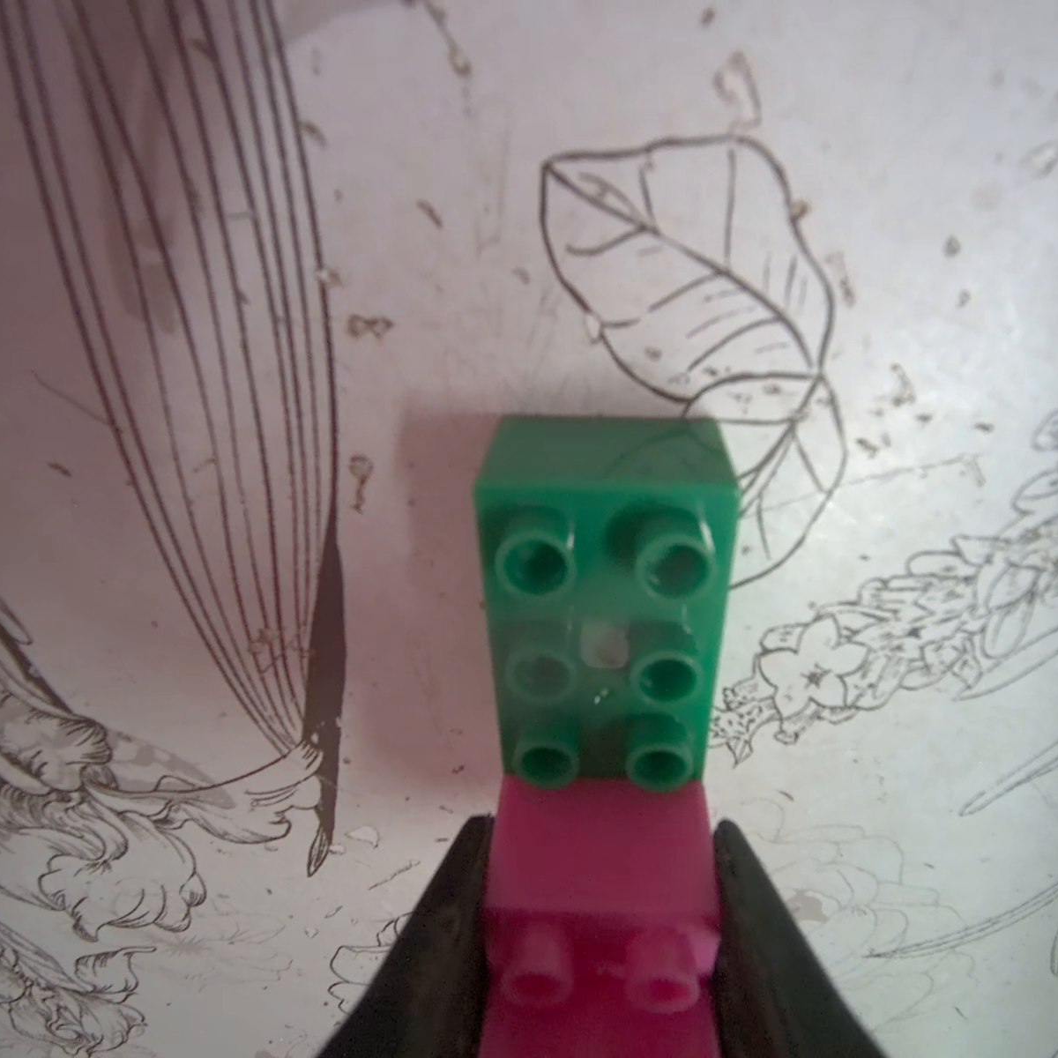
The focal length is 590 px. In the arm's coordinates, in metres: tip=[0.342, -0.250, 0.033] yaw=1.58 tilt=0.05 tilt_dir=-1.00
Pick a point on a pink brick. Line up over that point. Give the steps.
Pink brick: pixel (606, 853)
Where the gripper would land: (603, 853)
Error right in the picture ≈ 0.001 m
Error up in the picture ≈ 0.009 m
Picture right, in the arm's axes = (cos(yaw), sin(yaw)) = (cos(1.58), sin(1.58)) = (-0.009, 1.000)
Picture up, in the arm's axes = (-sin(yaw), cos(yaw)) = (-1.000, -0.009)
Move = error right × picture right + error up × picture up = 0.001 × (-0.009, 1.000) + 0.009 × (-1.000, -0.009) = (-0.009, 0.001) m
Goal = tip + move = (0.342, -0.250) + (-0.009, 0.001) = (0.333, -0.249) m
Length of the move = √((-0.009)² + 0.001²) = 0.009 m
Lined up before the move (within 0.02 m)? 0.009 < 0.02, so yes
